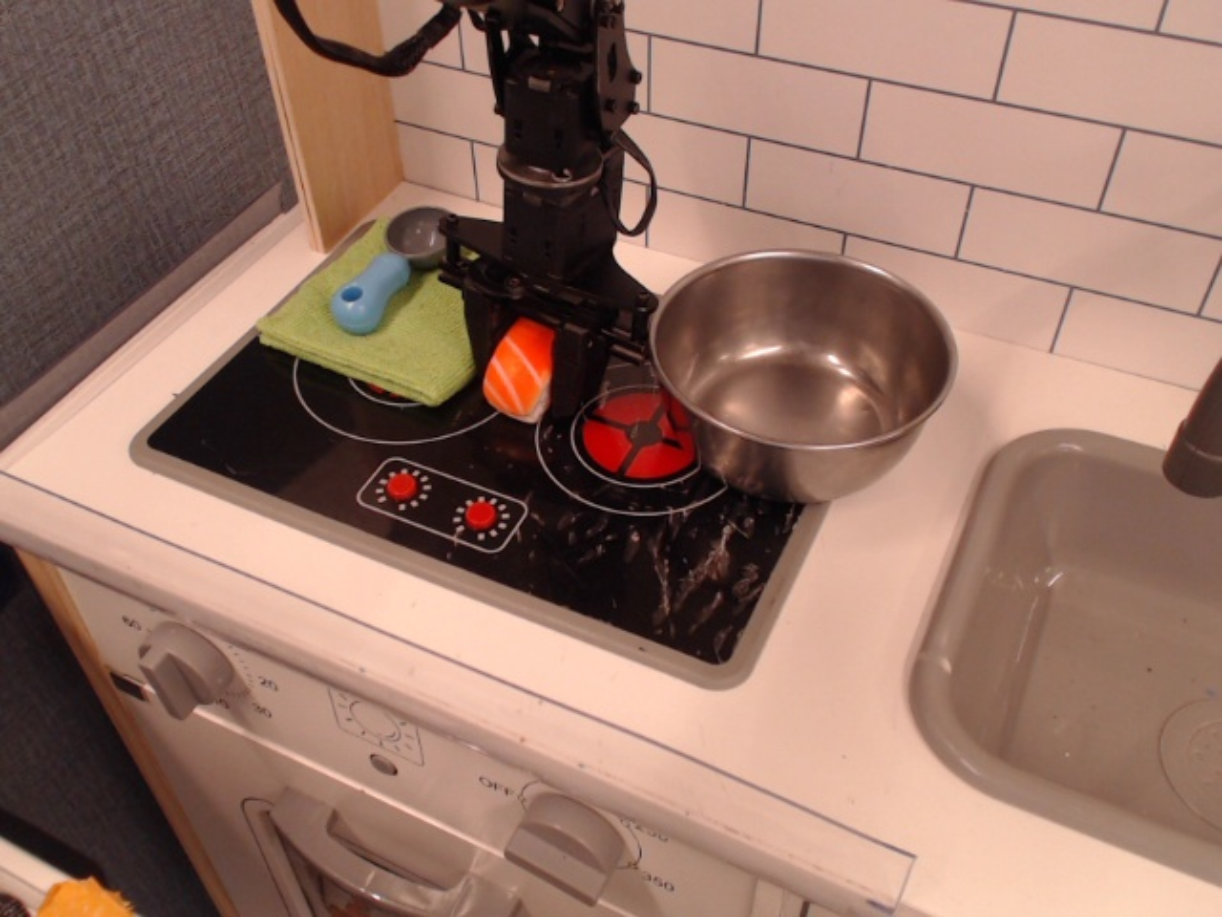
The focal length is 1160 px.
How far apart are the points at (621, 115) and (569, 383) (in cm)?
10.8
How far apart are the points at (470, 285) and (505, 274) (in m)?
0.019
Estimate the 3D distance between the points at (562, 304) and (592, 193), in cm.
5.0
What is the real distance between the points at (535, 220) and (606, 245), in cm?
4.5
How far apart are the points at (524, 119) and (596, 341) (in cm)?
9.2
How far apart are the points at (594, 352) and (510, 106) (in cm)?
10.3
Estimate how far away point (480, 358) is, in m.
0.499
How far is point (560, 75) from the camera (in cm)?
41.2
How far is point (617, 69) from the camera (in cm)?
41.4
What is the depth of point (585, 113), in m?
0.418
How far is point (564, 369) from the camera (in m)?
0.474
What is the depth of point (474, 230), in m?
0.480
